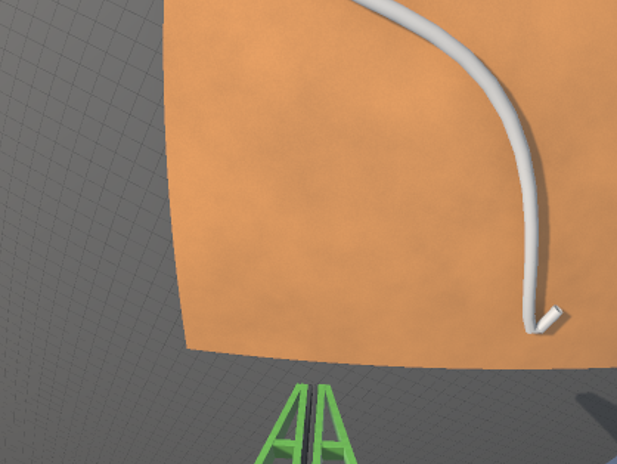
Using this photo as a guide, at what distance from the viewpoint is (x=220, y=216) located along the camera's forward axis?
20.2 cm

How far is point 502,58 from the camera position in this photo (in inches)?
6.22

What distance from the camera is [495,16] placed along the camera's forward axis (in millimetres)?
150

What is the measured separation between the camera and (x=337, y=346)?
0.787 ft

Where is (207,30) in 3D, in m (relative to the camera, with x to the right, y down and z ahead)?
(-0.038, -0.073, 0.160)

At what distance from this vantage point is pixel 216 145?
0.604 feet

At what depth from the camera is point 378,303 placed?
0.223 m

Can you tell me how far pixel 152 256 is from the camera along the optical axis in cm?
21.7

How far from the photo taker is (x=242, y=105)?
175mm

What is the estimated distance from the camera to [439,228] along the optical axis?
0.653ft
